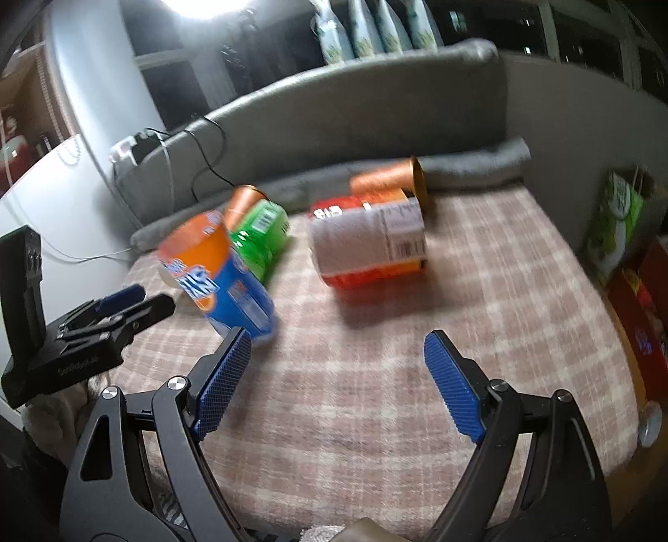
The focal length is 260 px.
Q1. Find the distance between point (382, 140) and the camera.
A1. approx. 35.4 cm

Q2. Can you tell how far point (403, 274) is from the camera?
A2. approx. 25.0 cm

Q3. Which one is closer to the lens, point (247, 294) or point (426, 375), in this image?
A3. point (426, 375)

